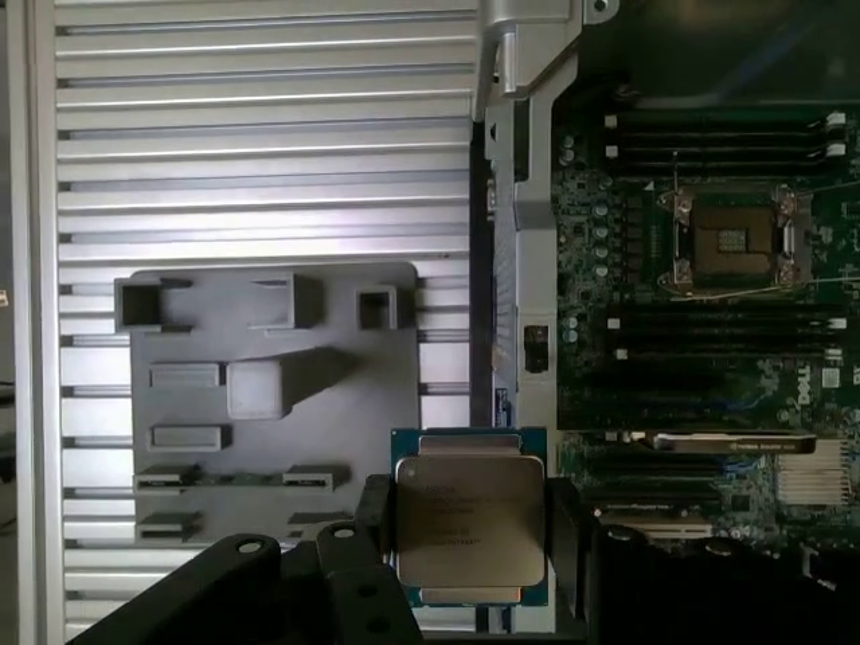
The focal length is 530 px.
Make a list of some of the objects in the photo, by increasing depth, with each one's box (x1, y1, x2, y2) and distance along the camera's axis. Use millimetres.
1. gray plastic tray: [116, 263, 419, 543], 252 mm
2. black RAM slot: [622, 343, 830, 360], 358 mm
3. CPU socket: [658, 184, 812, 296], 360 mm
4. black RAM slot: [610, 331, 840, 352], 361 mm
5. black RAM slot: [613, 321, 844, 343], 361 mm
6. black RAM slot: [607, 317, 848, 339], 362 mm
7. black RAM slot: [607, 302, 847, 324], 363 mm
8. black RAM slot: [617, 310, 845, 329], 363 mm
9. black RAM slot: [610, 157, 833, 177], 363 mm
10. black RAM slot: [607, 130, 844, 149], 363 mm
11. black RAM slot: [619, 145, 826, 165], 364 mm
12. green computer motherboard: [552, 106, 860, 550], 365 mm
13. black RAM slot: [607, 110, 844, 137], 365 mm

